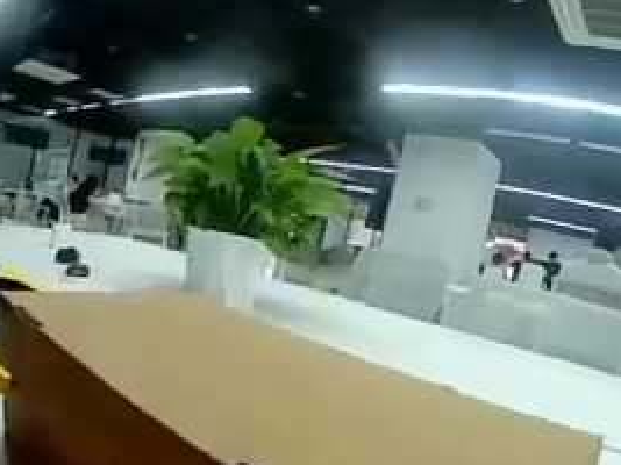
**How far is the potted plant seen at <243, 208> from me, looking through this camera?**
81.2 cm

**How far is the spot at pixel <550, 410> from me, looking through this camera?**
55.4 cm

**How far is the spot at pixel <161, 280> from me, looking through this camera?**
100.0 cm

